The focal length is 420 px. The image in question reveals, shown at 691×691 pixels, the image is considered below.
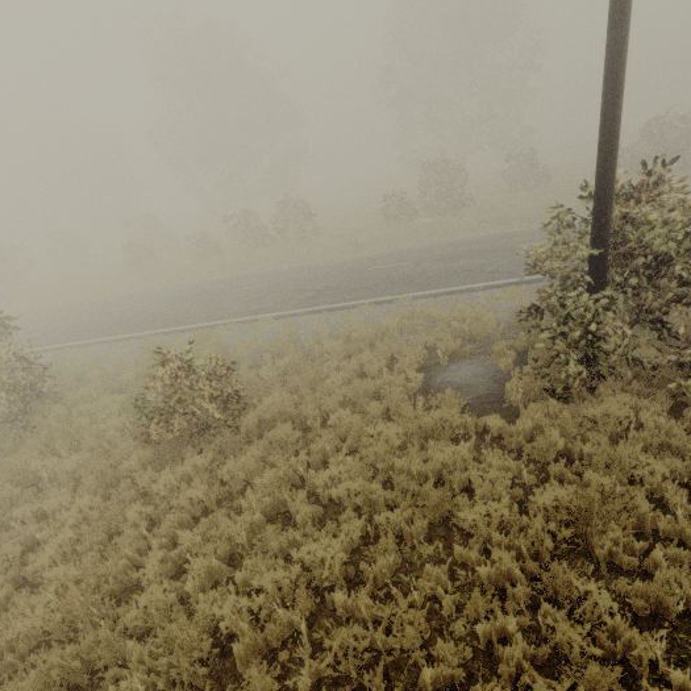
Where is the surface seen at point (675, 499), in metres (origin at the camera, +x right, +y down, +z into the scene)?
(4.12, 1.93, 5.23)

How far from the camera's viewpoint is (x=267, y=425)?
8.19m

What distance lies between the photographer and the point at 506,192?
29966mm

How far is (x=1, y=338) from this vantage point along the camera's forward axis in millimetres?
11833

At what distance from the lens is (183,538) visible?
5838 mm

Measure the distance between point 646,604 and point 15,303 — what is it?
32.7 m

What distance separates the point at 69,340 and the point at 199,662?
588 inches

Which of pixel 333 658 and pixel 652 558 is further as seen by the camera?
pixel 652 558

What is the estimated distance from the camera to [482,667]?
4.11 m

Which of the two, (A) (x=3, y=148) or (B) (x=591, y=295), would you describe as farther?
(A) (x=3, y=148)

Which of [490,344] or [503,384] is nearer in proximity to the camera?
[503,384]

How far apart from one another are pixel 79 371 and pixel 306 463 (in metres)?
9.13

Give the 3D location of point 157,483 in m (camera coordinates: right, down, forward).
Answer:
(-3.18, 2.34, 7.05)

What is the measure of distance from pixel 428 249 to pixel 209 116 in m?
30.1

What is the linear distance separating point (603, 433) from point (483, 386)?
8.54ft

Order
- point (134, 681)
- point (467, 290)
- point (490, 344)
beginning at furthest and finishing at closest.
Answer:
point (467, 290) > point (490, 344) > point (134, 681)

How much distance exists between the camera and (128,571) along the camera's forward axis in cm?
563

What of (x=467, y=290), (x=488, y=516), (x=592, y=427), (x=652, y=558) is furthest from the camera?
(x=467, y=290)

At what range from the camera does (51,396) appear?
10438 mm

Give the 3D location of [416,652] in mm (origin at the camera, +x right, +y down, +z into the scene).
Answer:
(729, 3156, 4265)

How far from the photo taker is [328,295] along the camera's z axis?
596 inches
